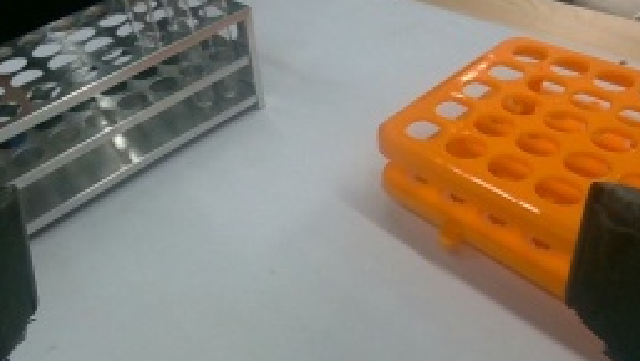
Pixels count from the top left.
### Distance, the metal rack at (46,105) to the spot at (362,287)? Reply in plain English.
Measured in 3D, the distance from the metal rack at (46,105) to the spot at (362,287) is 18.7 cm.

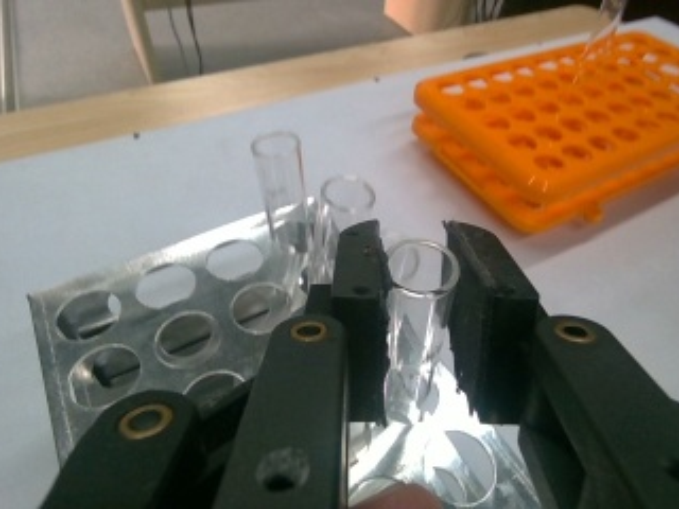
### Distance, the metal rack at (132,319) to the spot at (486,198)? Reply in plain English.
Measured in 3D, the distance from the metal rack at (132,319) to the spot at (486,198) is 20.8 cm.

